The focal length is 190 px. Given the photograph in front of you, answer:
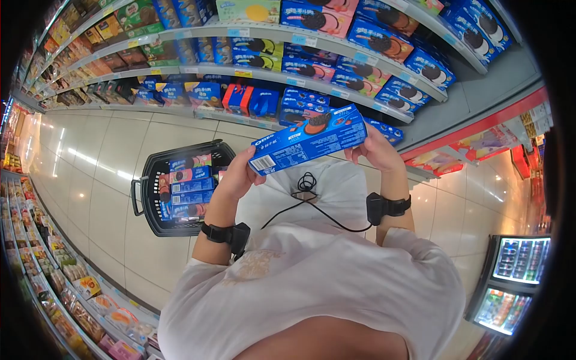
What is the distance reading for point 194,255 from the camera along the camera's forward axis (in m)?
0.36

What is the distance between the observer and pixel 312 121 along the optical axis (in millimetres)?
306

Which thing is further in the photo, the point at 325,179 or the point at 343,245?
the point at 325,179

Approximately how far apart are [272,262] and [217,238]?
0.17m

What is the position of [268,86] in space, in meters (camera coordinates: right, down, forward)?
(-0.051, -0.487, 0.922)

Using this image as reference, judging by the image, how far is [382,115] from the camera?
1104 mm

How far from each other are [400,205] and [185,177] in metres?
0.80

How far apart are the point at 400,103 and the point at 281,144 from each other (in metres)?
0.72

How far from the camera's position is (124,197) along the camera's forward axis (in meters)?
1.14

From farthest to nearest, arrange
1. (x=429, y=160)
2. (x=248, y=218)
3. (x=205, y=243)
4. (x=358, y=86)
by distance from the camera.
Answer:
(x=429, y=160) → (x=358, y=86) → (x=248, y=218) → (x=205, y=243)

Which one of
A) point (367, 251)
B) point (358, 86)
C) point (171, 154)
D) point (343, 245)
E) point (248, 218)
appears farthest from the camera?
point (171, 154)

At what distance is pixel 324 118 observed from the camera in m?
0.29

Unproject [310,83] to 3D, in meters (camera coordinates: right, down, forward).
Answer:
(0.145, -0.405, 0.726)

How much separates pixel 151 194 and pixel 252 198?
21.91 inches

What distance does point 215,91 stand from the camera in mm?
917

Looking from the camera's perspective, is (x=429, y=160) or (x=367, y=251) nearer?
(x=367, y=251)

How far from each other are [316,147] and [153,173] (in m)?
0.80

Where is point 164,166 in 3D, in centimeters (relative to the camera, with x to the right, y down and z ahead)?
(-59.0, -5.3, 83.4)

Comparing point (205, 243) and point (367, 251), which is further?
point (205, 243)

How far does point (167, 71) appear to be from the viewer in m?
0.76

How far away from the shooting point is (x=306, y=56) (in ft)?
2.06

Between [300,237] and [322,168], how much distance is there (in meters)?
0.46

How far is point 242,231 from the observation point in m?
0.37
